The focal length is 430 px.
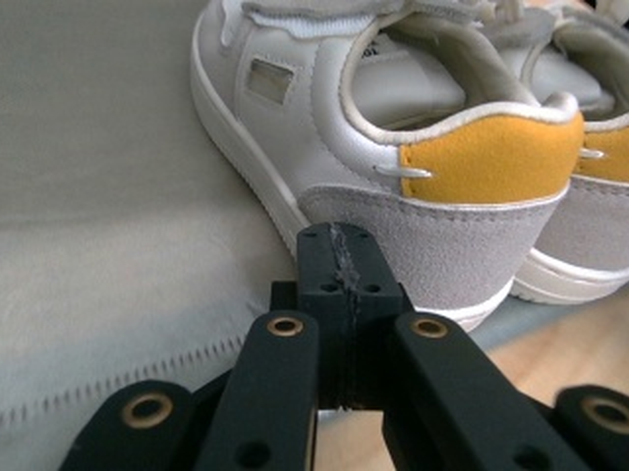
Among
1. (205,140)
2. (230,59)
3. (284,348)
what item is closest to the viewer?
(284,348)

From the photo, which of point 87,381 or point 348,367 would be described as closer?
point 348,367

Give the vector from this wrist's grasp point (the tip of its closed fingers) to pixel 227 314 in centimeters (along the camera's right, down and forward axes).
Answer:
(-2.8, 1.5, 0.8)

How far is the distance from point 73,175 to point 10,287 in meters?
0.04

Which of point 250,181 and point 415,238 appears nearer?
point 415,238

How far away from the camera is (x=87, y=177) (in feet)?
0.43

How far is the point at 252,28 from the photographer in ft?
0.41

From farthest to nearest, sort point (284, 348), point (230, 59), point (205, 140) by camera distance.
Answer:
point (205, 140) > point (230, 59) > point (284, 348)

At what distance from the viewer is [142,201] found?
0.13 metres

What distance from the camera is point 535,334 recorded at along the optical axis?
0.15m

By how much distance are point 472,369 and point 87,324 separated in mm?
94

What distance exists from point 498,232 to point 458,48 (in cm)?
4.5

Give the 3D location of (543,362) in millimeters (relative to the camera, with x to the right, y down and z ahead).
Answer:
(76, 42, 145)

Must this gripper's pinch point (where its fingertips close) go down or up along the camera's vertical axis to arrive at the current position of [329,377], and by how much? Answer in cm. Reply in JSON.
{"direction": "down", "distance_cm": 1.9}

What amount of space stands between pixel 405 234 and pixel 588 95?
0.07 meters

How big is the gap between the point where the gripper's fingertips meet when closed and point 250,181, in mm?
47

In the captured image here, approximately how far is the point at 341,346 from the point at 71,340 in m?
0.07

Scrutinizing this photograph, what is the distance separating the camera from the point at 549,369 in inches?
5.68

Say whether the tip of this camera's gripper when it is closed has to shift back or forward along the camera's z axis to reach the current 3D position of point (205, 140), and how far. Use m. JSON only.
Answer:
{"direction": "forward", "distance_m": 0.041}

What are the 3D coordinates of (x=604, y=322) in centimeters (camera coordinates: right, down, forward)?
(10.8, 3.3, 16.3)

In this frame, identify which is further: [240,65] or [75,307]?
[240,65]

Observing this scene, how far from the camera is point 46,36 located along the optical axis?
158 millimetres

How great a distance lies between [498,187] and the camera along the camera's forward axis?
10.1 cm

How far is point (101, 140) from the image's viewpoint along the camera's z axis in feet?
0.46

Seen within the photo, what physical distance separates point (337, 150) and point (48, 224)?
86 millimetres

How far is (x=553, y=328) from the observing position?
15.5cm

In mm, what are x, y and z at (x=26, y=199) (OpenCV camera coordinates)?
(-85, -11, 121)
